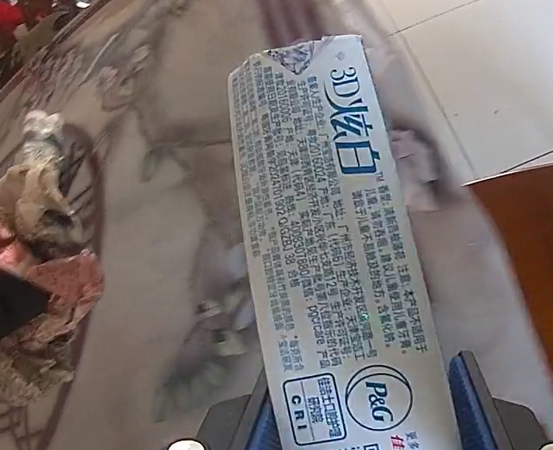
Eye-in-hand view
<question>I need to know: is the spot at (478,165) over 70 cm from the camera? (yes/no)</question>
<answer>yes</answer>
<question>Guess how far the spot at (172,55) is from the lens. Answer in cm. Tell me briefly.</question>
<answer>The distance between the lens and the spot at (172,55) is 43.0 cm.</answer>
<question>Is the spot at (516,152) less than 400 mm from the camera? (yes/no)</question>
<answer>no</answer>
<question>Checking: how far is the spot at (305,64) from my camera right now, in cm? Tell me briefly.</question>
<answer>Measured from the camera, the spot at (305,64) is 10.8 cm away.</answer>
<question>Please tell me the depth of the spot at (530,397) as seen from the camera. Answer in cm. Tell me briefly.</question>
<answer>The distance between the lens and the spot at (530,397) is 18.0 cm.</answer>
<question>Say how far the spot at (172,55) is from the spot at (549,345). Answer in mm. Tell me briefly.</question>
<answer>The distance separating the spot at (172,55) and the spot at (549,345) is roughly 490 mm.</answer>
